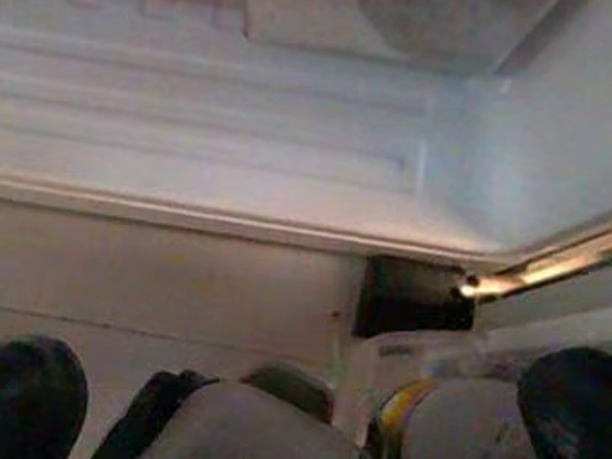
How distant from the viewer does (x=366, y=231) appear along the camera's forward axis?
50.4cm

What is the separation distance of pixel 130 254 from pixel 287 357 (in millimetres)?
151

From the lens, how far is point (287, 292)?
585 millimetres

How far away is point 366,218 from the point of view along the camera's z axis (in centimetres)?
51.9

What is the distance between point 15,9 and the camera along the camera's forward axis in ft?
1.658

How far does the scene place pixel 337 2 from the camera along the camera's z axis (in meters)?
0.453

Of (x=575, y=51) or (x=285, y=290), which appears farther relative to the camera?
(x=285, y=290)

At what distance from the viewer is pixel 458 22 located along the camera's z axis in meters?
0.460

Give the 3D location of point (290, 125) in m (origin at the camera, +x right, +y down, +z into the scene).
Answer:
(-0.012, -0.072, 0.525)

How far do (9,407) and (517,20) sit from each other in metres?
0.421

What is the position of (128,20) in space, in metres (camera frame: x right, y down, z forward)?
(-0.123, -0.144, 0.511)

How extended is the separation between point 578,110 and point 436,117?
5.08 inches

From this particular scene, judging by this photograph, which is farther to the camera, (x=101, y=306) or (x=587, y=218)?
(x=101, y=306)

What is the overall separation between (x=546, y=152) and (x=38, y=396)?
41.3cm

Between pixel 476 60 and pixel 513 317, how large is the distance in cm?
17.4

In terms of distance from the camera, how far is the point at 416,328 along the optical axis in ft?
1.840

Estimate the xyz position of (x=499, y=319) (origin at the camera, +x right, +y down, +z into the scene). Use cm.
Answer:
(13.6, 6.5, 52.7)

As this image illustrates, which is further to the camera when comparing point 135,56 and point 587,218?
point 135,56

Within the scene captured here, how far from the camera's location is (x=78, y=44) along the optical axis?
1.677 ft

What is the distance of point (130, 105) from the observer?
0.513m

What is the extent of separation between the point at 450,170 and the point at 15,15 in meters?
0.321
